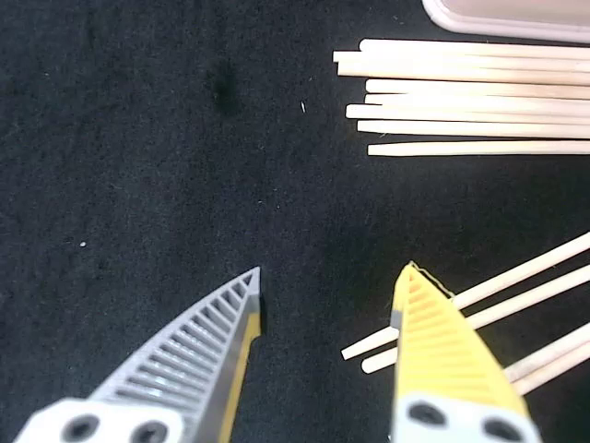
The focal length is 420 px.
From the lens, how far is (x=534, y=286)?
17.7 centimetres

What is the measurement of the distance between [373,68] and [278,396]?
0.148 m

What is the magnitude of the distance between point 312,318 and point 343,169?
2.62 inches

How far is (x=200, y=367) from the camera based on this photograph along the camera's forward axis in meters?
0.091

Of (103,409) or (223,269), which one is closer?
(103,409)

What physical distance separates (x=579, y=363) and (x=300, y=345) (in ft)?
0.379

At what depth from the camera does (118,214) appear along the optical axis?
18.7 cm

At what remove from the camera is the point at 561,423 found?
0.563 ft

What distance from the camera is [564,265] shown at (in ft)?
0.583

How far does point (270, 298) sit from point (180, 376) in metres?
0.096

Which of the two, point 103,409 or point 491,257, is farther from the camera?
point 491,257

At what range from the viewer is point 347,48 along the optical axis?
0.191m

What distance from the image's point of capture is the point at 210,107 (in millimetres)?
190

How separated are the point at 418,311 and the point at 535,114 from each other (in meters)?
0.126

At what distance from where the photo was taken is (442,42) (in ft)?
0.618

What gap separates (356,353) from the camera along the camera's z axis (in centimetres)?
17.8

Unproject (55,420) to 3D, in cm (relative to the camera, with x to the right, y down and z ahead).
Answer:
(-3.9, 3.5, 7.1)

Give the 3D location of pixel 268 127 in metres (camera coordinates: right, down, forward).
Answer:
(-0.007, -0.040, 0.188)

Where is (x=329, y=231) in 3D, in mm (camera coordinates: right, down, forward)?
(20, 6, 183)
